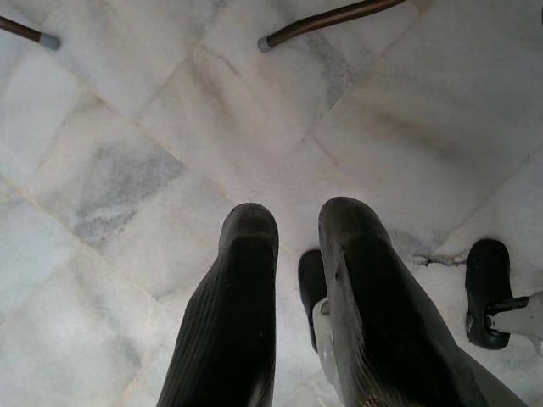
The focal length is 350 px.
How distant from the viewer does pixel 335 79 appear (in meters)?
0.648

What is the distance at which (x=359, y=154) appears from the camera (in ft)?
2.120

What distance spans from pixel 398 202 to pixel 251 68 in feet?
1.229

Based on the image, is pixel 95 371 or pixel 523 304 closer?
pixel 523 304

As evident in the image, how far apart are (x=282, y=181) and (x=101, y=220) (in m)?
0.366

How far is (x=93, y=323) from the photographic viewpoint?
0.687m

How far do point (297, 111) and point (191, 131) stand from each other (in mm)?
207

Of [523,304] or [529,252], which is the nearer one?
[523,304]

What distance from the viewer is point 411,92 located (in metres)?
0.640

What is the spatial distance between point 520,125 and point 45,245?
94.2 cm

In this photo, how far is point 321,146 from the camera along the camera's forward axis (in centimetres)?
65.1

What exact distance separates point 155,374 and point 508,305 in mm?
642

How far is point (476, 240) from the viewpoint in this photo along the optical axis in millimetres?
634

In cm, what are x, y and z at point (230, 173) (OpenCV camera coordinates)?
(-8.4, -5.5, 66.3)

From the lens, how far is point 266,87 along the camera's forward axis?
65.7cm

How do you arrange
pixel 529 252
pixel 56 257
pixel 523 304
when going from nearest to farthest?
pixel 523 304
pixel 529 252
pixel 56 257

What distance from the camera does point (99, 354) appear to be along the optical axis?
687 mm

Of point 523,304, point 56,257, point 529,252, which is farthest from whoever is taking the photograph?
point 56,257

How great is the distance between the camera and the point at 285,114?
0.655 meters

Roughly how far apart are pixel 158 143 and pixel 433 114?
0.524 m

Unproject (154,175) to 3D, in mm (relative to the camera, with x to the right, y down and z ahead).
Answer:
(-232, -53, 674)

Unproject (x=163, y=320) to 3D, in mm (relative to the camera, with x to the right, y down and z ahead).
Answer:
(-217, 233, 675)

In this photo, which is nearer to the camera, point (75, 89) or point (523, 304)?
point (523, 304)
